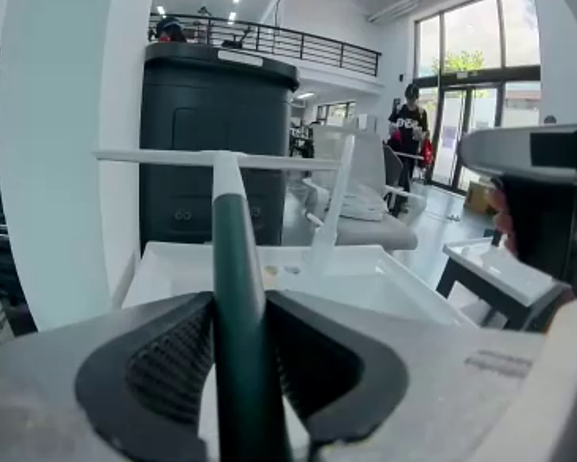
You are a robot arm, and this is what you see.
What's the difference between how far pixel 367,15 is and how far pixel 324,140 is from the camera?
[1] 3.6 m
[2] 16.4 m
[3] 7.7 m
1
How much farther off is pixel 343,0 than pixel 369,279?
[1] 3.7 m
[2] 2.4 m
1
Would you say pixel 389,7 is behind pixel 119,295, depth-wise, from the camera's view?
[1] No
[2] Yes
2
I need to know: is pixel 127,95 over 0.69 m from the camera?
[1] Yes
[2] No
2
